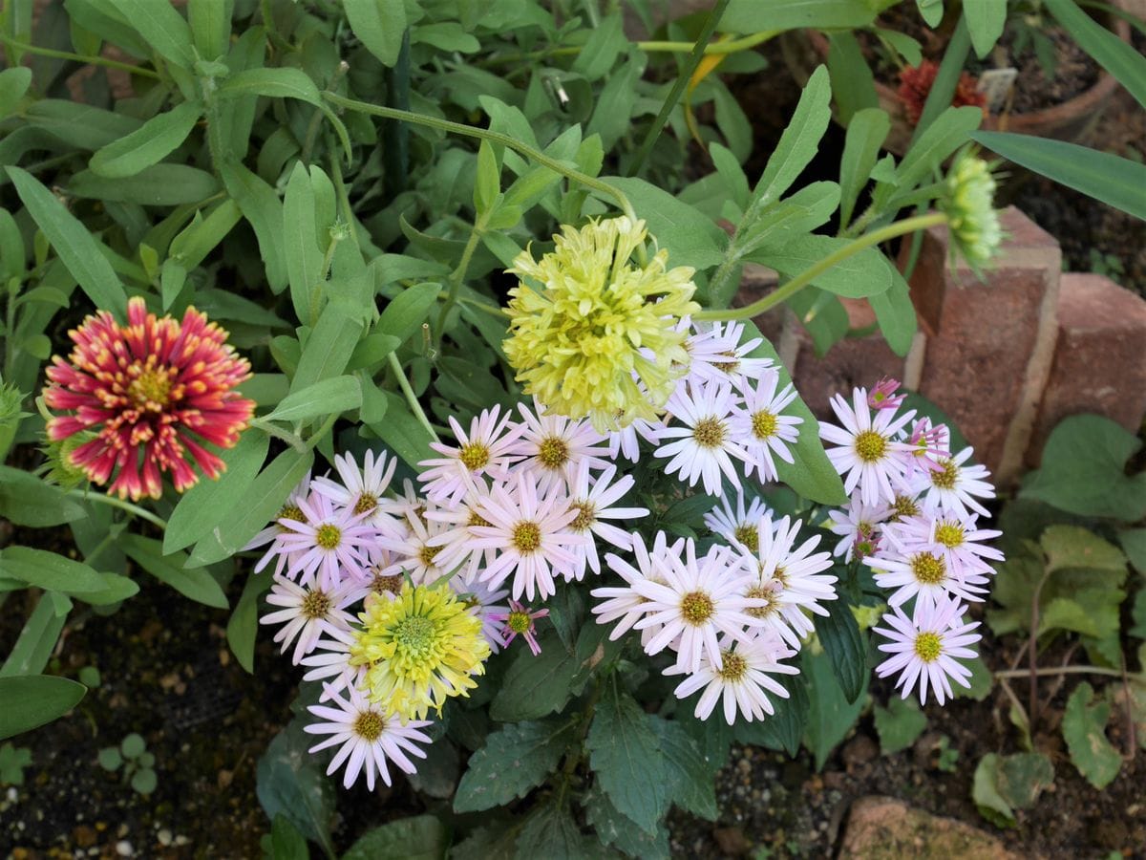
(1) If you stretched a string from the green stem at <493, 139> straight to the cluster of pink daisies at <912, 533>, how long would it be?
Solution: 6.8 inches
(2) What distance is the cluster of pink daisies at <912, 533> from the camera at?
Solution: 19.5 inches
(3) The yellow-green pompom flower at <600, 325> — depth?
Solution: 16.3 inches
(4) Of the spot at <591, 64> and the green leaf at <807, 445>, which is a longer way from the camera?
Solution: the spot at <591, 64>
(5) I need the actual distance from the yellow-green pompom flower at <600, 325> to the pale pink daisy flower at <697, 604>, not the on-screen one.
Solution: 3.8 inches
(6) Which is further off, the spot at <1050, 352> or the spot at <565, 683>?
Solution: the spot at <1050, 352>
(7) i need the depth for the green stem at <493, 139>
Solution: 19.3 inches
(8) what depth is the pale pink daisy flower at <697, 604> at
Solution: 18.3 inches
